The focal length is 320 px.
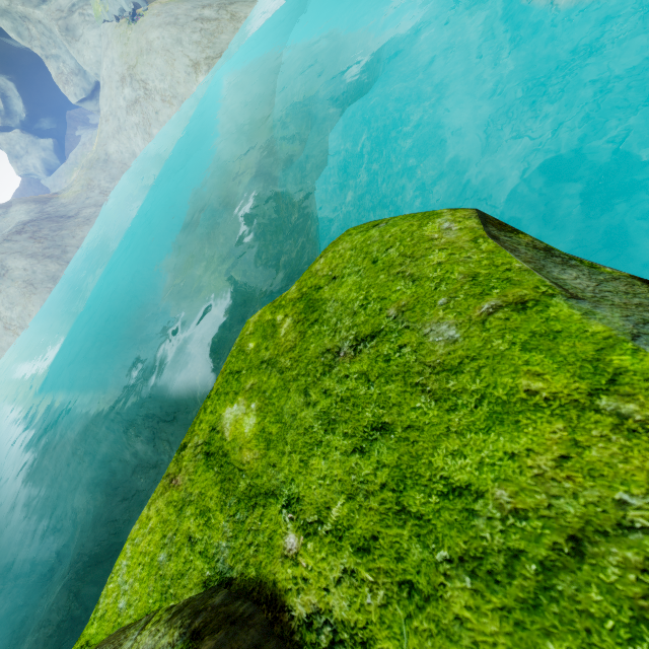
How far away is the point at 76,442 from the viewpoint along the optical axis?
70.5 feet

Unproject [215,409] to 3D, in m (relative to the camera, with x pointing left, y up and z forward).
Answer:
(0.56, -0.43, 1.67)

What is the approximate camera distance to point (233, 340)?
19500mm

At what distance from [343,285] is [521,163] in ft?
19.5

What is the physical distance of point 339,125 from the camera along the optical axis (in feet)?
33.7

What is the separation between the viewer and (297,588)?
1.00 metres

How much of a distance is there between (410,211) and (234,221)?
18193 millimetres

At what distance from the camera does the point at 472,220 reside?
1148 millimetres

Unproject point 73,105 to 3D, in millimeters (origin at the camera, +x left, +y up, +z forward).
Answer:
(41596, 36218, 53781)

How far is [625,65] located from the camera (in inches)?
191

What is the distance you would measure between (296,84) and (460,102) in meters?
16.8

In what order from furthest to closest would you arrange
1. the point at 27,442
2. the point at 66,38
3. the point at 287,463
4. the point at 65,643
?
1. the point at 66,38
2. the point at 27,442
3. the point at 65,643
4. the point at 287,463

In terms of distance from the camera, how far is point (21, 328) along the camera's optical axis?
1000 inches

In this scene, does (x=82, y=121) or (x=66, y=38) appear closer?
(x=66, y=38)

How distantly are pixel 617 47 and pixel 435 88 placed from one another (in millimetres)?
3402

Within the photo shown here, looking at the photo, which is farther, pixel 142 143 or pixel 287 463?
pixel 142 143

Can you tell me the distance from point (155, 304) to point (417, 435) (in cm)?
2687

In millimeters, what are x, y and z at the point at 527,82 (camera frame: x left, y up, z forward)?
(-3725, 4431, 5945)

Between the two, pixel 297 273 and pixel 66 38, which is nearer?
pixel 297 273

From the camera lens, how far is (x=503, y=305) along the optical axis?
3.01ft

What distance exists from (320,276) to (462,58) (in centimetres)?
904

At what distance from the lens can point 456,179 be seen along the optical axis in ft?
22.3

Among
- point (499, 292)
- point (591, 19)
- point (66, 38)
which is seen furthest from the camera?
point (66, 38)
